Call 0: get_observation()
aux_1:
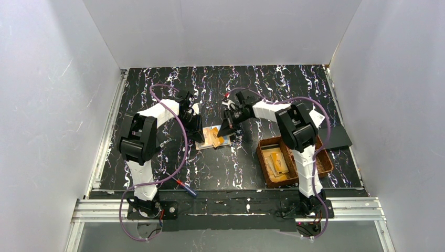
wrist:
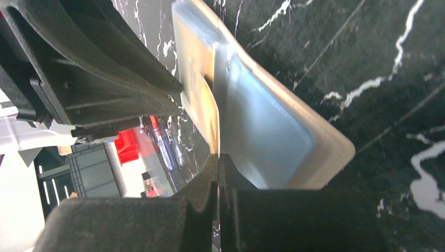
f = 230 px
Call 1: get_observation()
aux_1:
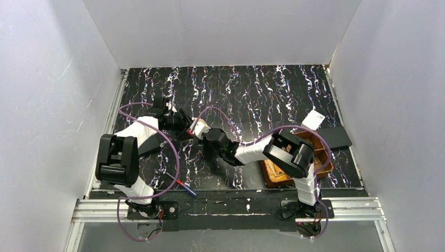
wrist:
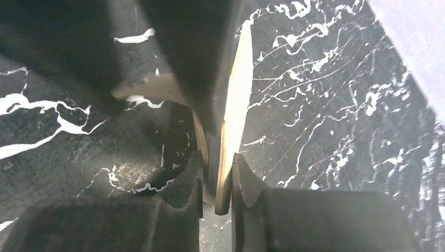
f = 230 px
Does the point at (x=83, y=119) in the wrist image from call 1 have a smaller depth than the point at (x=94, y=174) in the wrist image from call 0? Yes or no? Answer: Yes.
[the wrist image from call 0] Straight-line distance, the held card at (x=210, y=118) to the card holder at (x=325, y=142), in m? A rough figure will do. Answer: Approx. 0.08 m.
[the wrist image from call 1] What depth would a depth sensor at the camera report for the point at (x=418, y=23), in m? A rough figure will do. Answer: Approx. 0.38 m.
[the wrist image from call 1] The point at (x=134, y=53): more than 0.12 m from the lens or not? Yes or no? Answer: Yes.
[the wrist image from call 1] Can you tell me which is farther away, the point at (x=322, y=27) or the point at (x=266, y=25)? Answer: The point at (x=322, y=27).
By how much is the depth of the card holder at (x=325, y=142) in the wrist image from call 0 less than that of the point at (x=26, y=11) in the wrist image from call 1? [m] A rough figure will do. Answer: 0.05 m.
